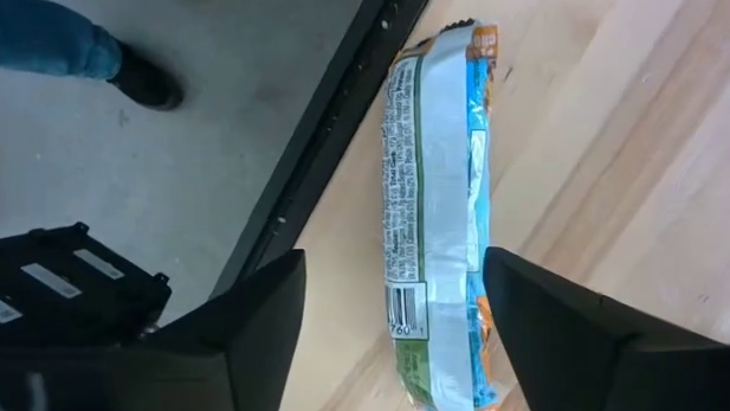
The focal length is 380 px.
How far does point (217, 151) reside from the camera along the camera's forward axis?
3.379 feet

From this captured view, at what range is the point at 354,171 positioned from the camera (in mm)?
139

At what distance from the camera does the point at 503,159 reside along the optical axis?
0.131m

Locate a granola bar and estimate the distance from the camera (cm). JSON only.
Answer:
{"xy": [438, 217], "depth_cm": 11.7}

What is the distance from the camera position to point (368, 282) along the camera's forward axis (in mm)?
139

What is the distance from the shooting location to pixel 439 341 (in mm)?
122

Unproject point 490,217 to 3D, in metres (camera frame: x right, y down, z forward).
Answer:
(0.043, 0.004, 0.133)

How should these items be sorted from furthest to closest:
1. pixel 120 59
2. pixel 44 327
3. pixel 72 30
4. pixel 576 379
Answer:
pixel 120 59
pixel 72 30
pixel 44 327
pixel 576 379

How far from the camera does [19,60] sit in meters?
0.794

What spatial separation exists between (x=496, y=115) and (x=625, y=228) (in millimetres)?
57

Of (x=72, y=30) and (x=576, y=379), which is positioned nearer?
(x=576, y=379)

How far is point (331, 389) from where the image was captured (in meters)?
0.141

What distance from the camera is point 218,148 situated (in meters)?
1.029

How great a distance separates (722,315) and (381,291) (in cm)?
11.3

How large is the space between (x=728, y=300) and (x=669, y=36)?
0.290ft

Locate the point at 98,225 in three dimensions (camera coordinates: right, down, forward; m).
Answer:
(-0.758, 0.057, 1.095)

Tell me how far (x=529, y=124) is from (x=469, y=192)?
0.036 metres

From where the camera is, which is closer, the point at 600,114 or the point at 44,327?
the point at 600,114
